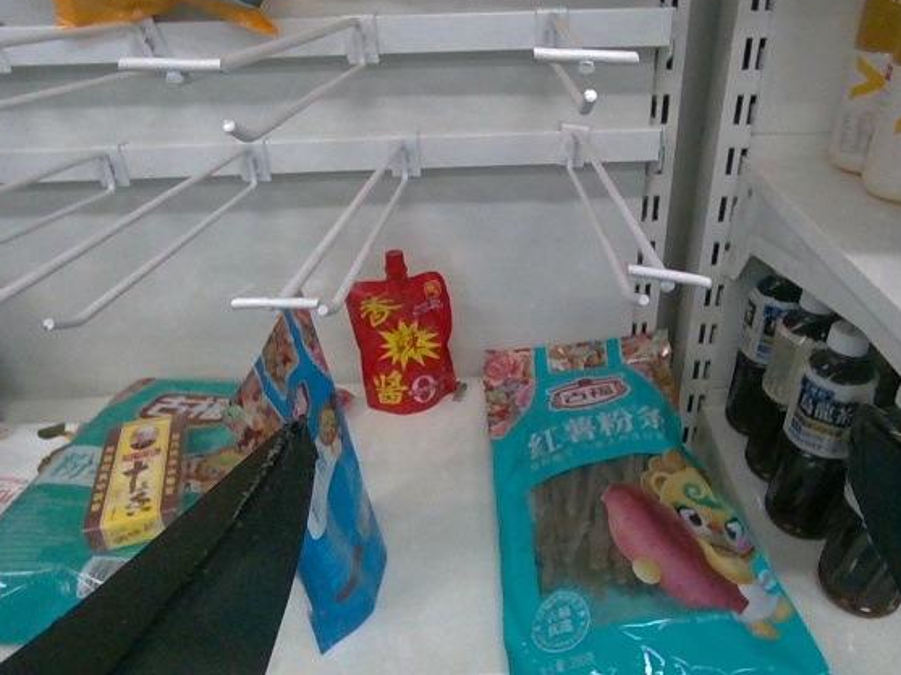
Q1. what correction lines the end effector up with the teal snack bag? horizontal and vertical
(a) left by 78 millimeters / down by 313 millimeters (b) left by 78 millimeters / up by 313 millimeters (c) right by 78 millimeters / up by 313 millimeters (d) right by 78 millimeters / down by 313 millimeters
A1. d

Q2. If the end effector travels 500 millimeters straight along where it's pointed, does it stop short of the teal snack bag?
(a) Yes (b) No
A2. b

